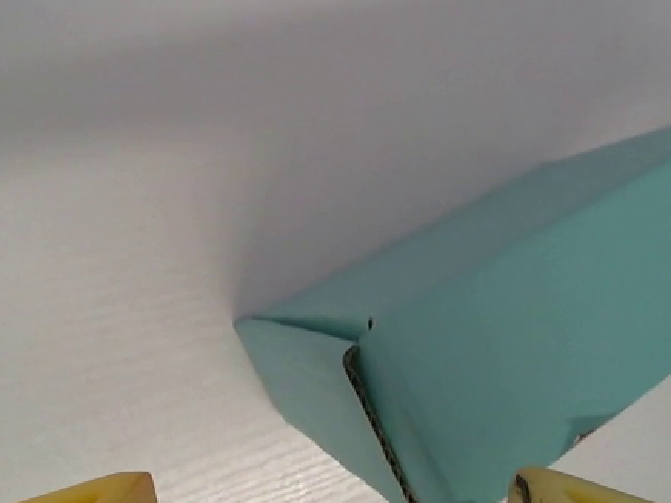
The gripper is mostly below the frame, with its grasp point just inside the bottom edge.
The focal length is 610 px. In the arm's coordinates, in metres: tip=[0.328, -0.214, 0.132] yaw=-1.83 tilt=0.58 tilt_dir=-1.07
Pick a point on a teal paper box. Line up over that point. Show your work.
Teal paper box: pixel (447, 365)
Spot straight below the gripper: (184, 358)
Offset right in the picture ≈ 0.029 m
Offset up in the picture ≈ 0.016 m
Picture right, in the arm's axes = (cos(yaw), sin(yaw)) = (cos(-1.83), sin(-1.83)) = (-0.256, -0.967)
Picture up, in the arm's axes = (-sin(yaw), cos(yaw)) = (0.967, -0.256)
Move = offset right × picture right + offset up × picture up = 0.029 × (-0.256, -0.967) + 0.016 × (0.967, -0.256) = (0.008, -0.032) m
Target = tip + move = (0.328, -0.214) + (0.008, -0.032) = (0.336, -0.246) m
Length of the move = √(0.008² + (-0.032)²) = 0.033 m
Already lined up (within 0.02 m)? 0.033 ≥ 0.02, so no
